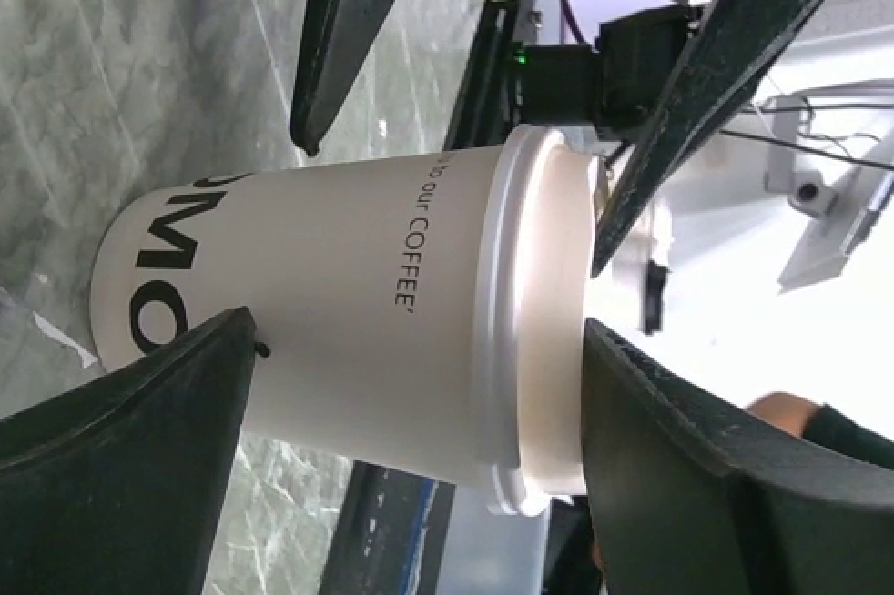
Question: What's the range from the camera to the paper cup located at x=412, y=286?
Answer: 13.7 cm

